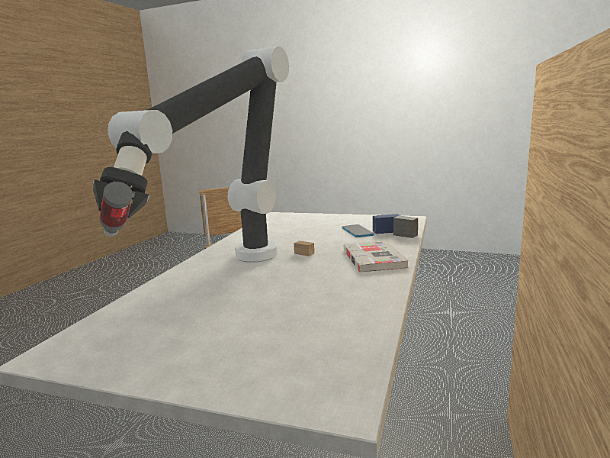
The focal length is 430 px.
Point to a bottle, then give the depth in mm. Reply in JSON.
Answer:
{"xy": [115, 207], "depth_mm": 845}

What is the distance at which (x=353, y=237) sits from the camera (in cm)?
152.3

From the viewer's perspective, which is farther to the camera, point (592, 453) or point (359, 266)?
point (359, 266)

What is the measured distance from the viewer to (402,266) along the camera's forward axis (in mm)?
1198

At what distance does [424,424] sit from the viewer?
1877 mm

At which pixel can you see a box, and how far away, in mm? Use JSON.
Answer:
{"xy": [406, 226], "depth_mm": 1481}

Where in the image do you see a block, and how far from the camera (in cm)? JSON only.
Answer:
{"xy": [303, 248], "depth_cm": 134.1}

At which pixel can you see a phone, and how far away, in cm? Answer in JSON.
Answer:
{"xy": [357, 230], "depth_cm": 156.8}

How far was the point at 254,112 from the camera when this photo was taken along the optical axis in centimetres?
128.4

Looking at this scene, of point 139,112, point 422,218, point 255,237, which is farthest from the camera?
point 422,218

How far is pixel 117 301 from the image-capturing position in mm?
1067

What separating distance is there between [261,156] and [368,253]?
1.391 feet

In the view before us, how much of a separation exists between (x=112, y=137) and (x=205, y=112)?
24.4 centimetres

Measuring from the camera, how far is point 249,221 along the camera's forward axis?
4.264 feet

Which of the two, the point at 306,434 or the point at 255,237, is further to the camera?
the point at 255,237

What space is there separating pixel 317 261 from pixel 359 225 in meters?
0.407

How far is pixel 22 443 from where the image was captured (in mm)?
1875

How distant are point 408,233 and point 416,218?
5.7cm

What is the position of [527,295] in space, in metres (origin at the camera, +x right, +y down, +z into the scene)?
(0.787, 0.234, 1.537)

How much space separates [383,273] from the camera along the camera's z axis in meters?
1.166

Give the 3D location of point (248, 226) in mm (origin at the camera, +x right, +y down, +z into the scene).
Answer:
(-168, -8, 1304)
